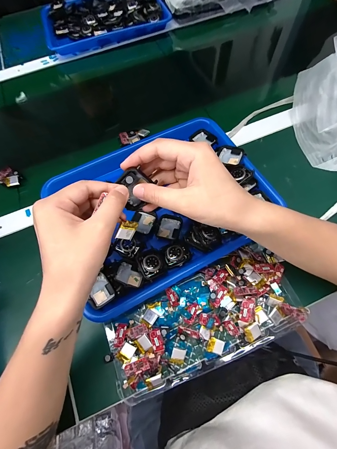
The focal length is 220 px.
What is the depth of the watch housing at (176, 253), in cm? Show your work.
Endpoints: (164, 255), (191, 255)
Actual size ≈ 3.9 cm
Size in the image = 191 - 164 = 27 px
Depth = focal length × actual size / size in the image = 220 × 3.9 / 27 = 31.8 cm
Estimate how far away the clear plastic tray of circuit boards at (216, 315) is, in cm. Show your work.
Endpoints: (116, 383), (291, 287)
Actual size ≈ 26.7 cm
Size in the image = √((291 - 116)² + (383 - 287)²) = 200 px
Depth = focal length × actual size / size in the image = 220 × 26.7 / 200 = 29.4 cm
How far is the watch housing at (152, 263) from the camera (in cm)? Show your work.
Endpoints: (150, 250), (150, 280)
Actual size ≈ 4.2 cm
Size in the image = 280 - 250 = 30 px
Depth = focal length × actual size / size in the image = 220 × 4.2 / 30 = 30.8 cm
